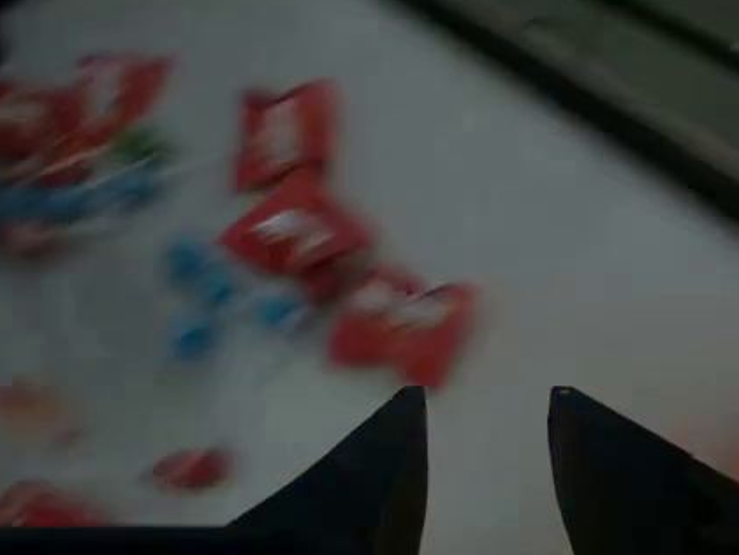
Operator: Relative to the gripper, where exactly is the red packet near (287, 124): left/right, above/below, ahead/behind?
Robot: Left 115 mm, up 38 mm, forward 314 mm
